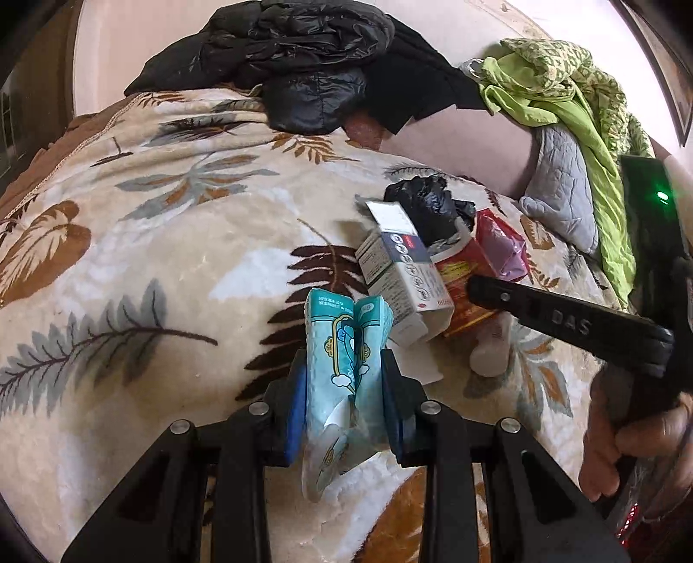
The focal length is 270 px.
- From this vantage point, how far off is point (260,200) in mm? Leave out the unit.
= 202
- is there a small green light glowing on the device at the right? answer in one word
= yes
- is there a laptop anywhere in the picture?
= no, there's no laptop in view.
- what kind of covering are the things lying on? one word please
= blanket
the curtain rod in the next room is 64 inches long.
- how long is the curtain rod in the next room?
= the curtain rod is 64 inches long.
